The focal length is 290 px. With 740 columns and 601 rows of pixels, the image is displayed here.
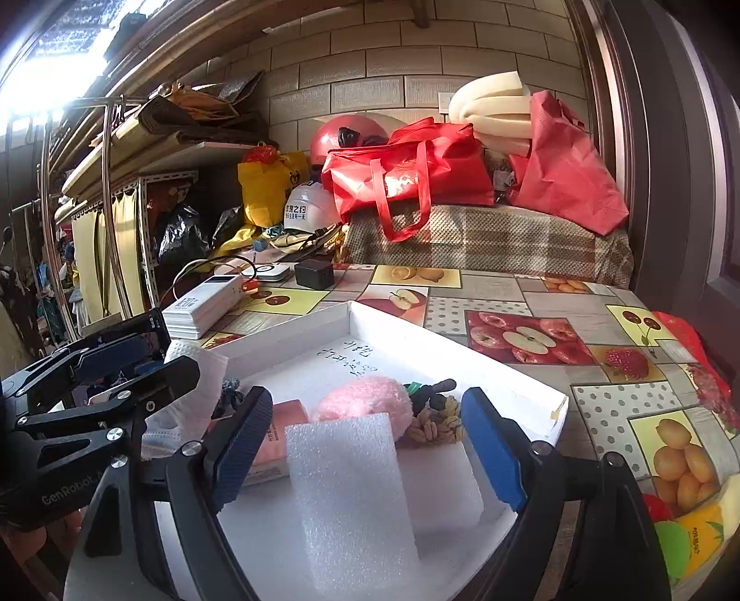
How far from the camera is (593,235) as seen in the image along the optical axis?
46.4 cm

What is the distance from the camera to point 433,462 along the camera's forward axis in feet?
0.53

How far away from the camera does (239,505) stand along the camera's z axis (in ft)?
0.45

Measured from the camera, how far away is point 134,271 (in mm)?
796

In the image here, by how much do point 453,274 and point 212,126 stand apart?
893mm

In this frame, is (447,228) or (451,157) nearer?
(451,157)

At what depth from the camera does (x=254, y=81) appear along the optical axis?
0.80 metres

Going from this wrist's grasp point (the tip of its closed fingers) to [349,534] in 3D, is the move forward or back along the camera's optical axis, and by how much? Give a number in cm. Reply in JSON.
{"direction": "back", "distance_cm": 2.6}

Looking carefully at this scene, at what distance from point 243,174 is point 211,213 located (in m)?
0.25

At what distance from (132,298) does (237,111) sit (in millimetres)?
828

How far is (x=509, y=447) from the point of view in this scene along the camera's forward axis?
0.07 m

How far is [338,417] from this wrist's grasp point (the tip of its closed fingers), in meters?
0.04

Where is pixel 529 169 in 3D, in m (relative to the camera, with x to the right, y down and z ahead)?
(0.373, -0.330, 0.514)

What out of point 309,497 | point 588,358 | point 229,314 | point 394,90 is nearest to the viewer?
point 309,497

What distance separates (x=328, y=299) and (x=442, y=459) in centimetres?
31.8

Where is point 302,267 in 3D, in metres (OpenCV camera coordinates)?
(-0.112, -0.081, 0.486)

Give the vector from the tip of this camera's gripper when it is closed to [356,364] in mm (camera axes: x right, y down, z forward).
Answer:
(-10, 13, 150)

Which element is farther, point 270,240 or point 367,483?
point 270,240

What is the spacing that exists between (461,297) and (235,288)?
1.177ft

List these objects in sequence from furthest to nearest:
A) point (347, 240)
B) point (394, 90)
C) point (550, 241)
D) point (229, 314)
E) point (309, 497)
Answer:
1. point (394, 90)
2. point (347, 240)
3. point (550, 241)
4. point (229, 314)
5. point (309, 497)

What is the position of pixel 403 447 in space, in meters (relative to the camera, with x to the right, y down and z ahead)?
(0.024, 0.087, 0.171)

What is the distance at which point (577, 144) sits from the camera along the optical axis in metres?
0.44

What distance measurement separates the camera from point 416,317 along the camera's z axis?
37.5 centimetres

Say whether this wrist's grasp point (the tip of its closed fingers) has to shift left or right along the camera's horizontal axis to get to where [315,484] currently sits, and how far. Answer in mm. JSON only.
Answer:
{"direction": "left", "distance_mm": 25}

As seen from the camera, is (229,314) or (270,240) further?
(270,240)

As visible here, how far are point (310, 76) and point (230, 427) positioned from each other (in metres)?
1.21

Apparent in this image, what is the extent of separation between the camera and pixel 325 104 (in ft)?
2.77
